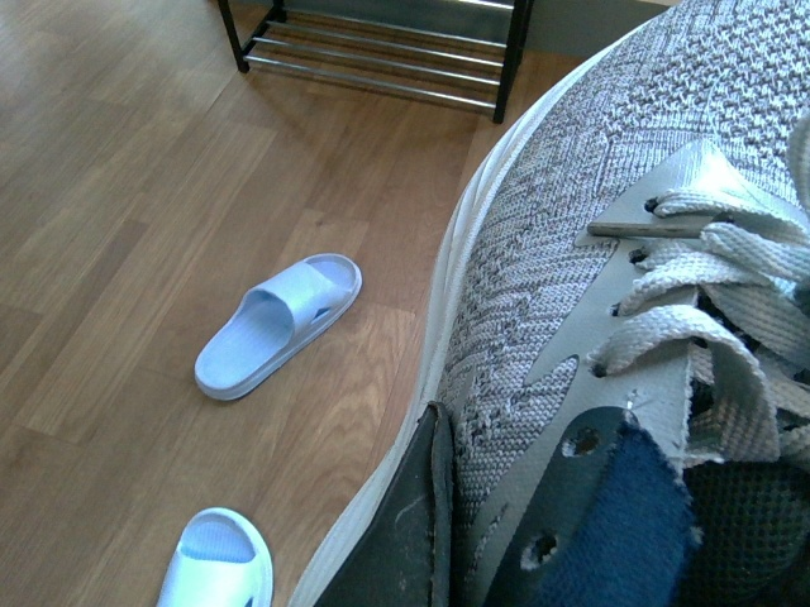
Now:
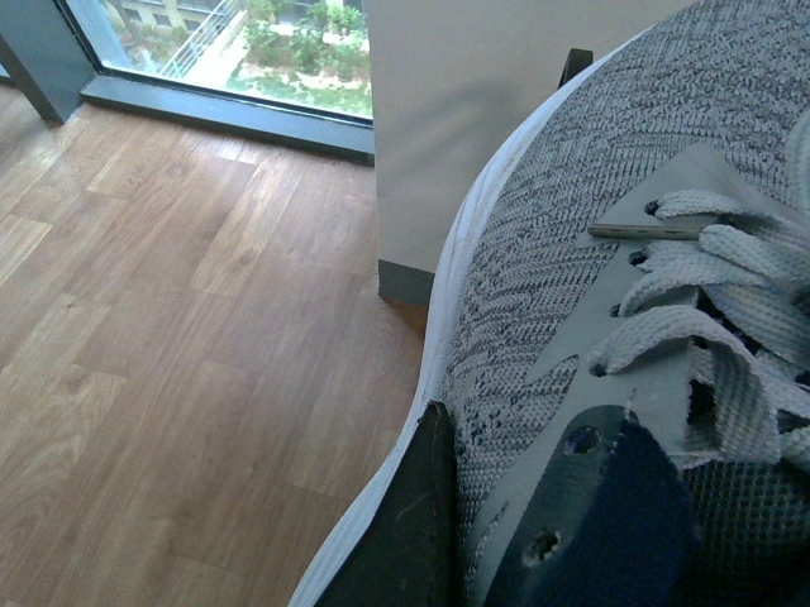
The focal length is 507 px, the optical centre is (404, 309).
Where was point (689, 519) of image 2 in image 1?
on the gripper
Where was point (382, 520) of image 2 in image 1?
on the gripper
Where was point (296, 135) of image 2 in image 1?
hidden
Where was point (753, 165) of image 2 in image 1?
moved
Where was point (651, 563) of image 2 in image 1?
on the gripper
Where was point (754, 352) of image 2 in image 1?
on the gripper
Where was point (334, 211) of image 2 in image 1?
hidden
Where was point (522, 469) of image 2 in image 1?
on the gripper
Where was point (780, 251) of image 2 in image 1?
moved
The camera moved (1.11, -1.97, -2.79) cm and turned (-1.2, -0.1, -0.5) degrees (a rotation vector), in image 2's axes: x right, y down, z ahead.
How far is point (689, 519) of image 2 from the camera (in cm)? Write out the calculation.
Same point in image 1: it moves with the camera, so can't triangulate
Depth by eye ~ 6.0 cm
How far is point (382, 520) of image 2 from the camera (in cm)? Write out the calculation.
Same point in image 1: it moves with the camera, so can't triangulate
Depth by eye ~ 7.0 cm
